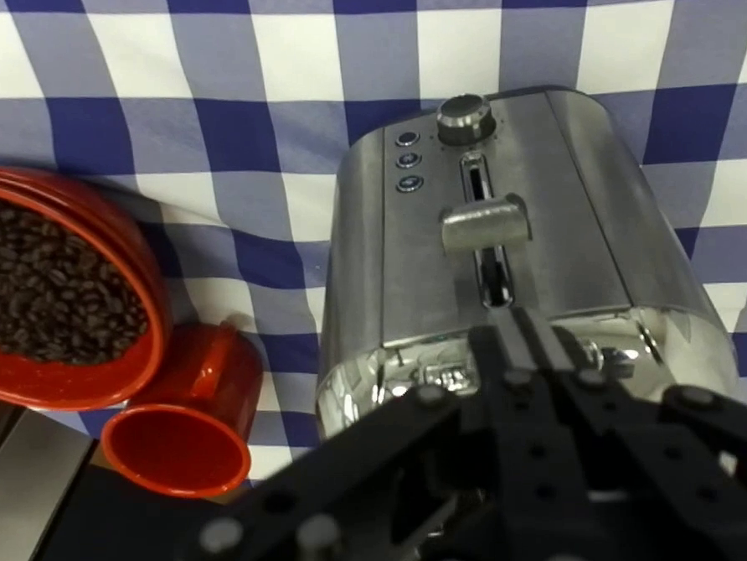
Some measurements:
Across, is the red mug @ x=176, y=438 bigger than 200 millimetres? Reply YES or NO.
NO
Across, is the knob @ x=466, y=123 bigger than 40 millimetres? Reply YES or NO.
NO
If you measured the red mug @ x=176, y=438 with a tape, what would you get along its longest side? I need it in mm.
115 millimetres
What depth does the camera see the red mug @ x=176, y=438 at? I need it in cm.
41.8 centimetres
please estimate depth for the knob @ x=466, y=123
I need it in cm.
26.6 centimetres
